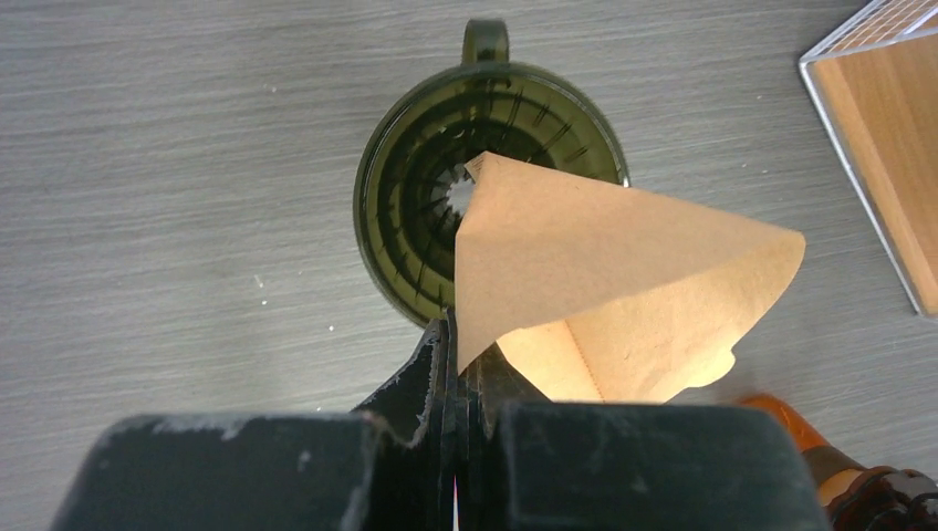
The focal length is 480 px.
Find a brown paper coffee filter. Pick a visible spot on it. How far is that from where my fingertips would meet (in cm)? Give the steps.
Where the fingertips would meet: at (458, 325), depth ~ 14.9 cm
Brown paper coffee filter: at (619, 279), depth ~ 11.8 cm
Ahead = object depth - fingertip depth = 11.8 - 14.9 = -3.1 cm
Right of the fingertips ~ 4.0 cm
Down from the fingertips ~ -1.5 cm
Distance = sqrt(ahead**2 + right**2 + down**2) = sqrt((-3.1)**2 + 4.0**2 + (-1.5)**2) = 5.3 cm
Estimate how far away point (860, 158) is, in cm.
42.0
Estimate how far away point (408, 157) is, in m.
0.187
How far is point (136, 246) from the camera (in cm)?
35.5
